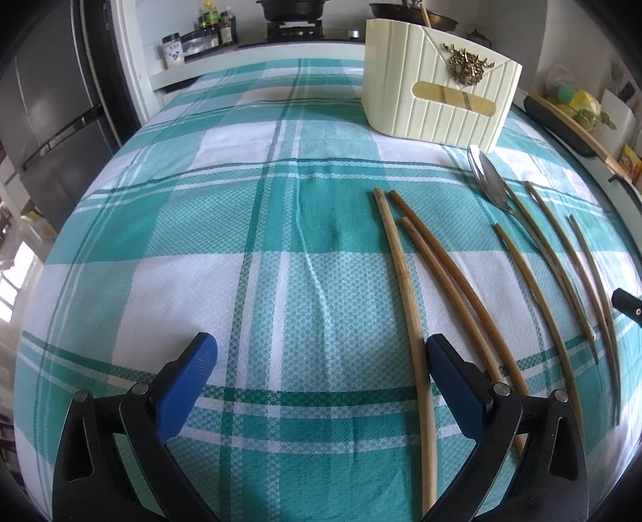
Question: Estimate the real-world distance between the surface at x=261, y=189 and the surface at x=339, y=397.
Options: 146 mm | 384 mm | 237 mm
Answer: 146 mm

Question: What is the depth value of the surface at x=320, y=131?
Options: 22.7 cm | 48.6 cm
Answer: 22.7 cm

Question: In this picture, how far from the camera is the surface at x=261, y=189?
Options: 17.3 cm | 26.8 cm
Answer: 17.3 cm

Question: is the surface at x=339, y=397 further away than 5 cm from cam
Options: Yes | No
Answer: Yes

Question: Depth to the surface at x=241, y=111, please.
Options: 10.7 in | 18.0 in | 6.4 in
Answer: 10.7 in

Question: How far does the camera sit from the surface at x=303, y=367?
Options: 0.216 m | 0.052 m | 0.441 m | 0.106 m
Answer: 0.106 m

